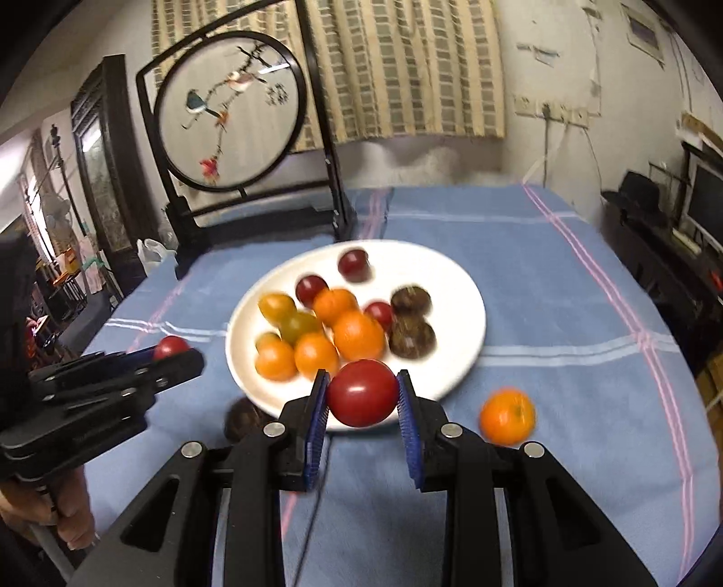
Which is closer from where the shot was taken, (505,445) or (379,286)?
(505,445)

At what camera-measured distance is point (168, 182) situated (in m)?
0.41

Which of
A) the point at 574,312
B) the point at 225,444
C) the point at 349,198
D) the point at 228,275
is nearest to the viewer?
the point at 225,444

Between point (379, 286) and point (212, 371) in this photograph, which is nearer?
point (212, 371)

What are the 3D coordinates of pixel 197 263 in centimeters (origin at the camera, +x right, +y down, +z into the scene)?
(-34.2, -8.9, 49.6)

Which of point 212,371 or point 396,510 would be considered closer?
point 396,510

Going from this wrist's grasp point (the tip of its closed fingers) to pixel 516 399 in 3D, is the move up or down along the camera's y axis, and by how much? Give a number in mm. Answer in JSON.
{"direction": "down", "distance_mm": 29}

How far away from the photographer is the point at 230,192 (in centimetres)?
42.5

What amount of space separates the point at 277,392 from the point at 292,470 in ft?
0.58

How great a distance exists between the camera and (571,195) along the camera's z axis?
33.72 inches

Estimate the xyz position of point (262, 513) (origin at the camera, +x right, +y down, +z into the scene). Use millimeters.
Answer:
(-22, 44, 45)

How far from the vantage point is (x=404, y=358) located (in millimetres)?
234

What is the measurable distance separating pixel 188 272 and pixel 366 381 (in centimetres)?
51.5

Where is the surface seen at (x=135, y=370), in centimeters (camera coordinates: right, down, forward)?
(-11.9, 3.3, 10.6)

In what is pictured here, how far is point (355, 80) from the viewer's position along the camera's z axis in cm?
75.2

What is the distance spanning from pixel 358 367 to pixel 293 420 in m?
0.04

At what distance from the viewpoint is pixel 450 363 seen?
0.22 meters

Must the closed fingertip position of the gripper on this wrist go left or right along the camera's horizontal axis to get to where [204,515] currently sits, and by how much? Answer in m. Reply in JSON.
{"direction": "left", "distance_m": 0.041}

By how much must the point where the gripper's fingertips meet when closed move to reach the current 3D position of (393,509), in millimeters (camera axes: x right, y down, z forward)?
(19, 99, 21)

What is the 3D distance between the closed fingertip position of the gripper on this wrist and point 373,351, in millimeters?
98

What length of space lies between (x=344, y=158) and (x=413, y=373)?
101.5cm

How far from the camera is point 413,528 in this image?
0.14m

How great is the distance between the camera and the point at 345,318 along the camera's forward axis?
237 mm

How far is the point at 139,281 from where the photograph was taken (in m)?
1.33

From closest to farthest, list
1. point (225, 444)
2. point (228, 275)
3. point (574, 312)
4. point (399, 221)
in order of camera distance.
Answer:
1. point (225, 444)
2. point (574, 312)
3. point (228, 275)
4. point (399, 221)

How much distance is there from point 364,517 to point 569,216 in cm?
55.2

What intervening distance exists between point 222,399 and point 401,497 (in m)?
0.19
